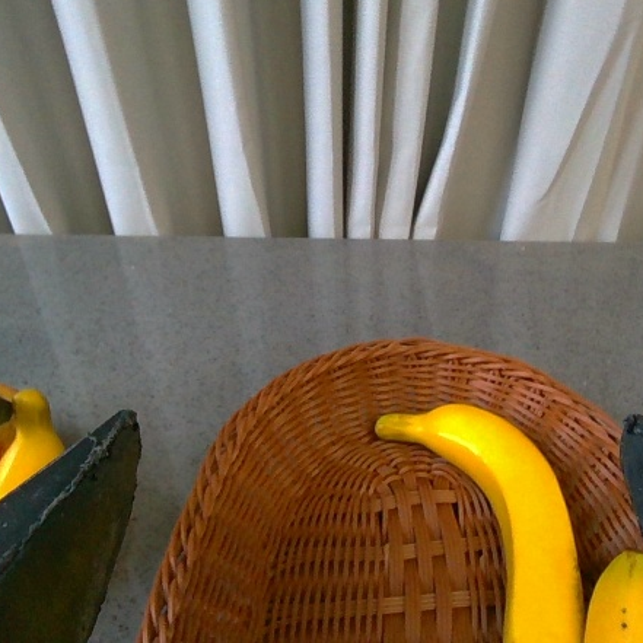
How far in the gripper's pointing direction does the banana located at (544,613) lie beyond the fingertips, in centimetres?
7.4 cm

The gripper should point straight at the banana located at (544,613). How far must it move in each in-plane direction, in centimetres?
8.5 cm right, then 17.5 cm down

